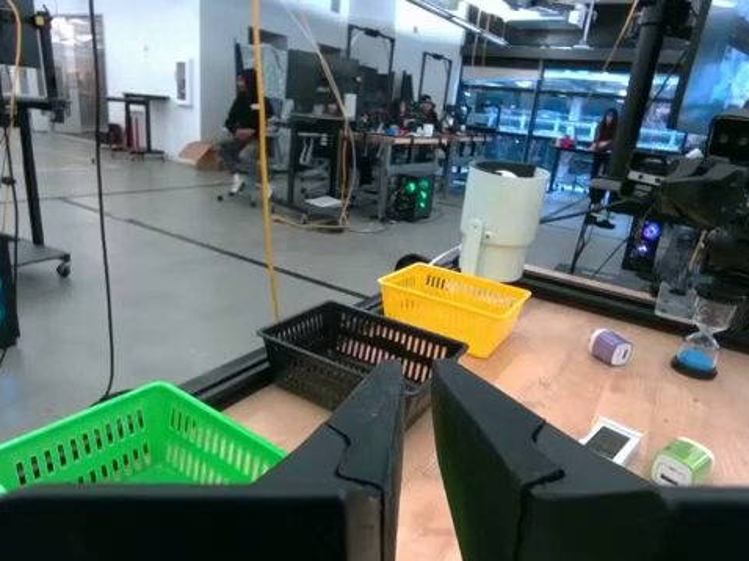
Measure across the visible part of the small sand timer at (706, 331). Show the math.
True size ≈ 10.5 cm
Endpoints: (691, 377), (722, 286)
Apparent size = √((722 − 691)² + (377 − 286)²) = 96 px
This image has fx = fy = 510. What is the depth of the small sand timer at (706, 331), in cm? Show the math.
Distance from the camera = focal length × true size / apparent size = 510 × 10.5 / 96 = 55.8 cm
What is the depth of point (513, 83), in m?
4.45
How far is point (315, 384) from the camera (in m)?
0.42
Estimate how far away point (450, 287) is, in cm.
64.9
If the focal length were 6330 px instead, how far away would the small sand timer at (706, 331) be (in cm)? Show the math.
Distance from the camera = focal length × true size / apparent size = 6330 × 10.5 / 96 = 692.3 cm
